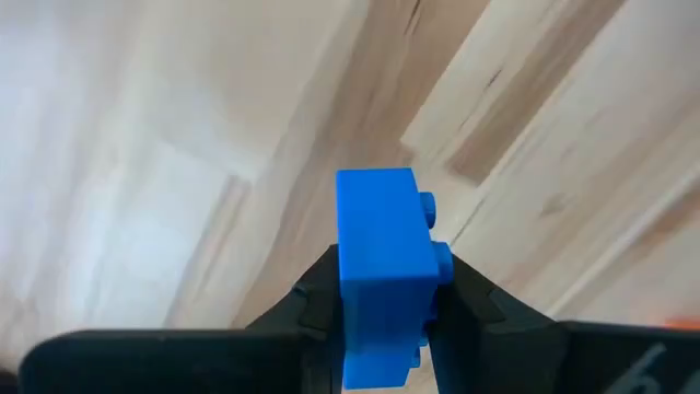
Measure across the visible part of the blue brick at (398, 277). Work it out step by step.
Actual size ≈ 2.1 cm
Edge pixels: (340, 280), (440, 275)
Apparent size = √((440 − 340)² + (280 − 275)²) = 100 px
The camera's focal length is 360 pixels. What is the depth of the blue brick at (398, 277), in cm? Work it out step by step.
Distance = focal length × actual size ÷ apparent size = 360 × 2.1 ÷ 100 = 7.6 cm
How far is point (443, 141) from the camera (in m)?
0.153
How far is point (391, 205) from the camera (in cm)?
8.4
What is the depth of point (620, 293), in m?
0.198
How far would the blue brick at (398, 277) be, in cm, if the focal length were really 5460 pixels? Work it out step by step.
Distance = focal length × actual size ÷ apparent size = 5460 × 2.1 ÷ 100 = 114.7 cm
